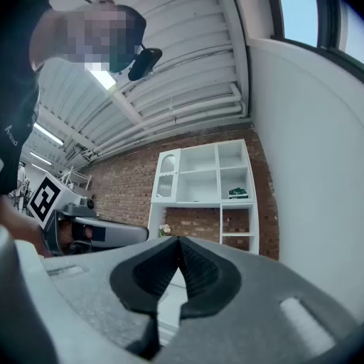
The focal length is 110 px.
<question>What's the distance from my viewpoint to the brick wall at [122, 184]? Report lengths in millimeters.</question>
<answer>1962 mm</answer>
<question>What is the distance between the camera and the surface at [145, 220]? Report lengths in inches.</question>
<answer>58 in</answer>
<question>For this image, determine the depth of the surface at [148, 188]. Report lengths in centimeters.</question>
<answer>168 cm</answer>
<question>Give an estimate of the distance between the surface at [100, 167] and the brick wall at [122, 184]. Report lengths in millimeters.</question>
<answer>1553 mm</answer>
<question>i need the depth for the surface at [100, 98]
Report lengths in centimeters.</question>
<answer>147 cm</answer>
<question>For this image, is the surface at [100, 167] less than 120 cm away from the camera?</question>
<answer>no</answer>
